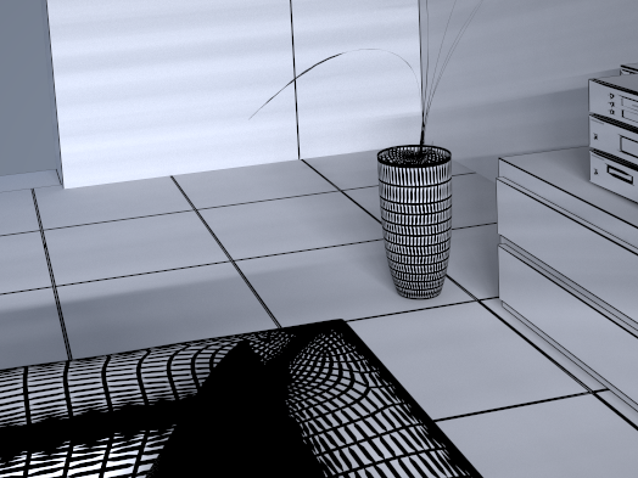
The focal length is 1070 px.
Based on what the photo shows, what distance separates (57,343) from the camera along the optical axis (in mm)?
3127

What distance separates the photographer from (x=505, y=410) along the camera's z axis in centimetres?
272

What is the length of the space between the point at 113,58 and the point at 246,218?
0.97 meters

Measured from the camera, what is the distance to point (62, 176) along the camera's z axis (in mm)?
4569

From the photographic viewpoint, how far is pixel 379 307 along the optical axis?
331 centimetres

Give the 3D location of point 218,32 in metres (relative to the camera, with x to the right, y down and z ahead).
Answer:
(-0.43, -0.89, 4.59)

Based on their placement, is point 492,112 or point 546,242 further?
point 492,112

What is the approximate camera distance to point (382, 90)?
4914mm

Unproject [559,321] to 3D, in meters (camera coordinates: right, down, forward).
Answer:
(0.61, 0.20, 2.93)

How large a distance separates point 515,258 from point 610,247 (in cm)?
49

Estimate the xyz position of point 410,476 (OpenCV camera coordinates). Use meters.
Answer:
(0.11, 0.29, 1.42)

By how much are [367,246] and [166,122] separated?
4.22ft

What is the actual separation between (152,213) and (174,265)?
0.60 m

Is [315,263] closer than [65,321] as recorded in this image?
No

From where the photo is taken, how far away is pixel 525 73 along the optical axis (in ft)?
13.2

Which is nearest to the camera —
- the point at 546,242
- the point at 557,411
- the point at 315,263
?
the point at 557,411

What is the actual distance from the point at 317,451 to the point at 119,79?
10.8ft

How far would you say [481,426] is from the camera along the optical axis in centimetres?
265

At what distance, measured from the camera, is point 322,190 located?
4.43m

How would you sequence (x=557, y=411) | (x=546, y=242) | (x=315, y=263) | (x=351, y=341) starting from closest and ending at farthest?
(x=351, y=341) → (x=557, y=411) → (x=546, y=242) → (x=315, y=263)

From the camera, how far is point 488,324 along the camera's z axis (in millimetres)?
3178

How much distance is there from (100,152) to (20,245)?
78cm
